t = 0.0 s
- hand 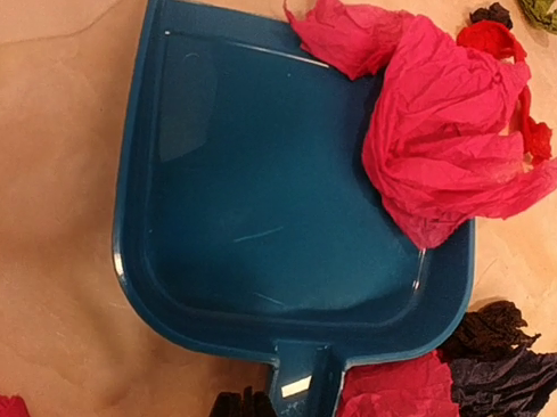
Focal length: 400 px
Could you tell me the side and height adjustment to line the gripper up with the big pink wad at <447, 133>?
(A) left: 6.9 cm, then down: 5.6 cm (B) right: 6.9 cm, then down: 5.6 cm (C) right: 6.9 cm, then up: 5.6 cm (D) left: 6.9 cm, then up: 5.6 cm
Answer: (C)
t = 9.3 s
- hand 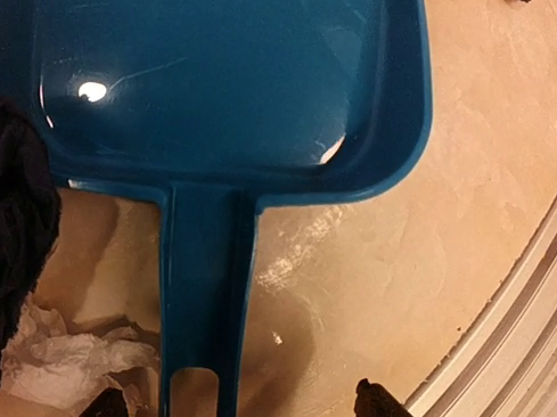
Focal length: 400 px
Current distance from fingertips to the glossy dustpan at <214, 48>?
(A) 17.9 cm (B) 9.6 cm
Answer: (B)
